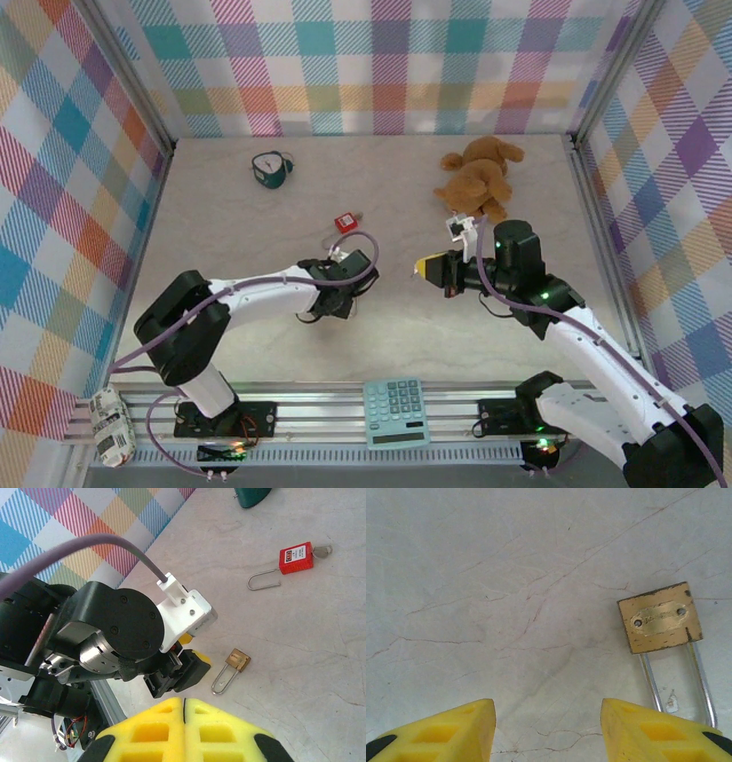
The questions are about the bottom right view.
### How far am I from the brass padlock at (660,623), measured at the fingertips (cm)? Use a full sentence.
The distance separating the brass padlock at (660,623) from the fingertips is 6.0 cm.

